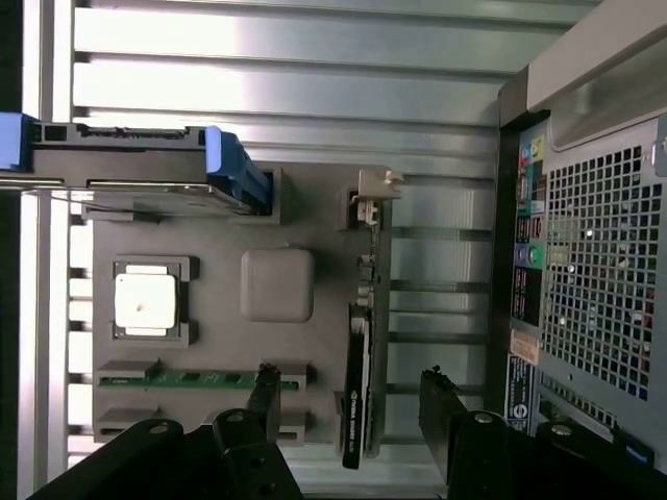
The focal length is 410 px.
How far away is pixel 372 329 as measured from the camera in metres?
0.231

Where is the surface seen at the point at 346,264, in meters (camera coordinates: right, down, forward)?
(0.010, 0.007, 0.303)

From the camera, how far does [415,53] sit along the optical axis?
1.000 feet

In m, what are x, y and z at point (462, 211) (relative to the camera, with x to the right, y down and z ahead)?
(0.098, -0.032, 0.311)

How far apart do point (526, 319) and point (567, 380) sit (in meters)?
0.055

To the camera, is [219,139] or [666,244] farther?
[666,244]

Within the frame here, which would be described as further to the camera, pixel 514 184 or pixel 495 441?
pixel 514 184

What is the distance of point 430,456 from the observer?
314 millimetres

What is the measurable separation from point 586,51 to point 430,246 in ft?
0.508

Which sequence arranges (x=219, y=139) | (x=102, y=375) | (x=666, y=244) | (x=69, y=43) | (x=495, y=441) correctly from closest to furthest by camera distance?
(x=495, y=441) < (x=219, y=139) < (x=666, y=244) < (x=102, y=375) < (x=69, y=43)

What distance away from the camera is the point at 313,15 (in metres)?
0.303

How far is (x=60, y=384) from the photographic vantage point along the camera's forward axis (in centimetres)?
30.6

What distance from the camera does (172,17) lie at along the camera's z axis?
302mm

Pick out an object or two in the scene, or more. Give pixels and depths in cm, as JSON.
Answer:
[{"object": "gpu", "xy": [355, 385], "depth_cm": 23.2}]

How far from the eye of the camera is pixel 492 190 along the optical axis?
310 mm

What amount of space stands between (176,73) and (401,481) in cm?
35.4

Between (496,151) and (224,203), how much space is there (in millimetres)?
205

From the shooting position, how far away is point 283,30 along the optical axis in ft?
0.994
